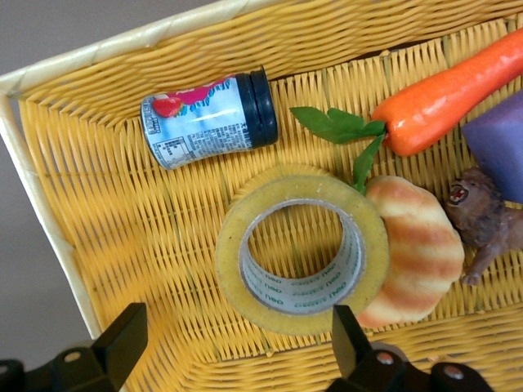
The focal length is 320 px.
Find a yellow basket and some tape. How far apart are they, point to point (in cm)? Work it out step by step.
Yellow basket: at (131, 226), depth ≈ 24.6 cm
Tape: at (282, 305), depth ≈ 21.9 cm
Difference across the image ≈ 12.7 cm
Depth difference = 24.6 − 21.9 = 2.7 cm
Straight-line distance = √(difference across the image² + depth difference²) = √(12.7² + 2.7²) = 13.0 cm
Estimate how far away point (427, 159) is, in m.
0.23
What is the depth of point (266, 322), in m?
0.21
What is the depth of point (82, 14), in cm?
22.7
